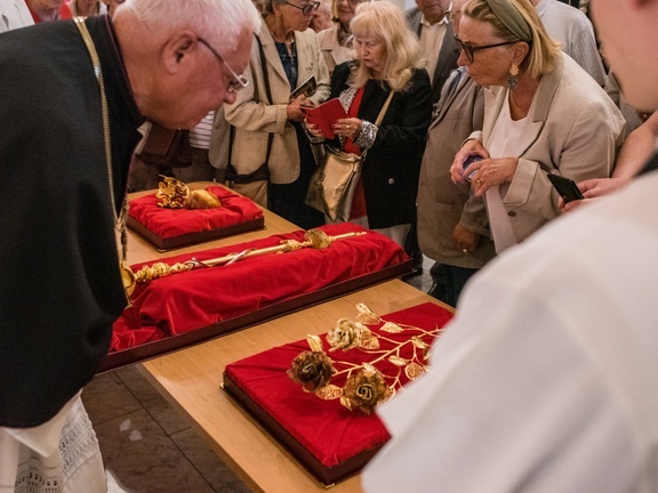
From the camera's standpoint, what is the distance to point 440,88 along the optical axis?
12.1ft

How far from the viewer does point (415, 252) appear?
416 centimetres

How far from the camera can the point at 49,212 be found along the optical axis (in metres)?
1.21

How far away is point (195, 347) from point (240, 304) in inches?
8.1

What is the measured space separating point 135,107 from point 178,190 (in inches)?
57.2

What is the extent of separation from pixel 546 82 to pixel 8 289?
1830mm

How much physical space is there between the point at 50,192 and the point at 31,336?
0.27m

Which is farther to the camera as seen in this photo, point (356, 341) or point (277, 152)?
point (277, 152)

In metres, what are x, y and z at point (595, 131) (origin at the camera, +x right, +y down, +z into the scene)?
(0.88, -0.38, 2.22)

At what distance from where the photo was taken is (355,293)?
7.85ft

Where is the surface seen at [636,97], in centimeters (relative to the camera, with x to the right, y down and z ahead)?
(28, -14, 61)

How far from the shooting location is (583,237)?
472 millimetres

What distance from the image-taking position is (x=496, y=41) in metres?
2.29

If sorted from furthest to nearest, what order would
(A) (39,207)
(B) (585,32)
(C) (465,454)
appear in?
(B) (585,32) > (A) (39,207) > (C) (465,454)

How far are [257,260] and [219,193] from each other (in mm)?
889

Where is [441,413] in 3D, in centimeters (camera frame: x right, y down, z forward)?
(8, 12, 51)

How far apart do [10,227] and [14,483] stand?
0.60 metres

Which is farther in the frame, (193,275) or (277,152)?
(277,152)

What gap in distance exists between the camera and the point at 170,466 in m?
2.76

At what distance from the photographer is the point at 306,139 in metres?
3.70

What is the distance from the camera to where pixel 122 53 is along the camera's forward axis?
1.46m

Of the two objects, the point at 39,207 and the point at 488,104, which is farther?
the point at 488,104

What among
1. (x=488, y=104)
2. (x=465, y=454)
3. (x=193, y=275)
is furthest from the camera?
(x=488, y=104)
